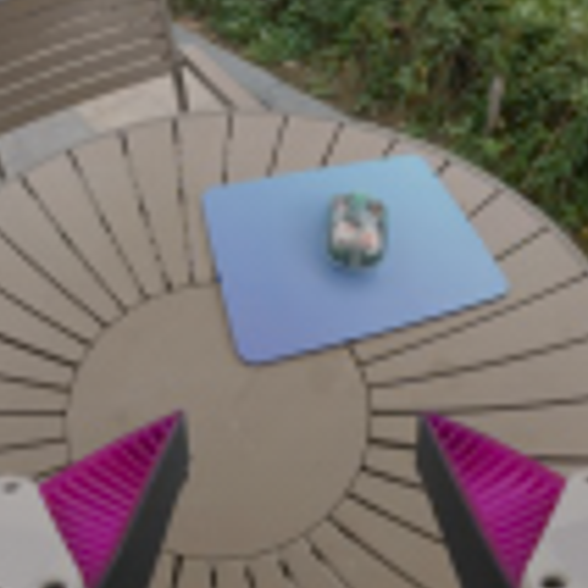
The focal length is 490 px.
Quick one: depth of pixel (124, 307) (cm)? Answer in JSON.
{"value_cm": 42.6}
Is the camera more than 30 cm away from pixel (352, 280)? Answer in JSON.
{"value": true}
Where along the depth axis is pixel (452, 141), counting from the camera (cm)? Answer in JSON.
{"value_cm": 166.1}
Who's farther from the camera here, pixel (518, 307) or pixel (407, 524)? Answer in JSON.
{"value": "pixel (518, 307)"}
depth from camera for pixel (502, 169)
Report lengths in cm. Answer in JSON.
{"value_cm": 156.1}
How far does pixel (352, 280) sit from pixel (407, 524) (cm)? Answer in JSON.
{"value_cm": 22.1}
